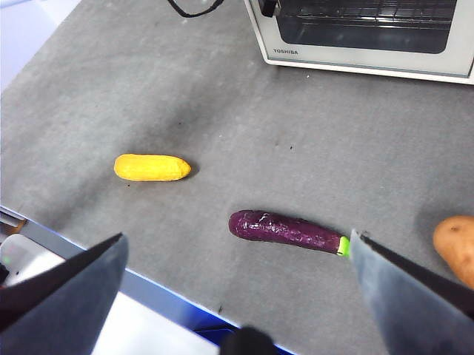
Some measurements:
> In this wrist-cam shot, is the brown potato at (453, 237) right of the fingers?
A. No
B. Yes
B
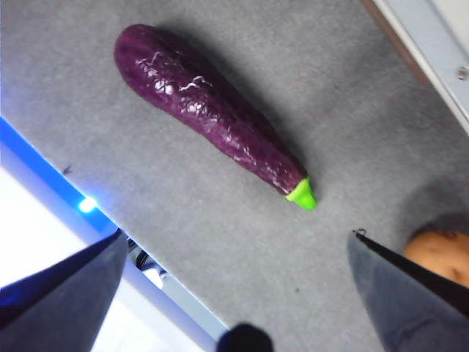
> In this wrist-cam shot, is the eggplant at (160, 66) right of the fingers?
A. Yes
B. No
B
